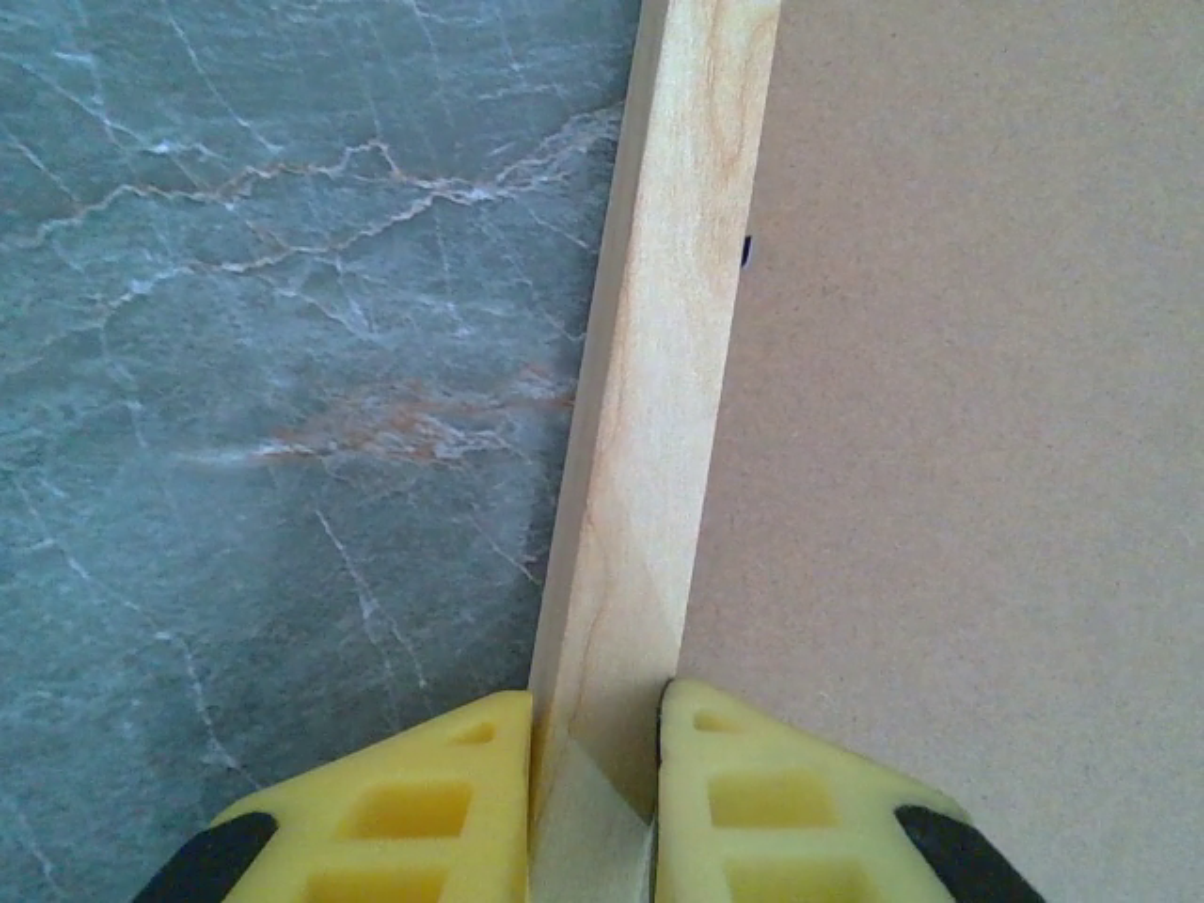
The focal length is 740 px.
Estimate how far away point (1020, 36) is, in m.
0.123
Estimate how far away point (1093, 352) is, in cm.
12.7
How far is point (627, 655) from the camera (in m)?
0.091
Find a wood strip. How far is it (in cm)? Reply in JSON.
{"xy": [629, 516], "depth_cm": 9.2}
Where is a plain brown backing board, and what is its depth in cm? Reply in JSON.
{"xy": [950, 572], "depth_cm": 11.9}
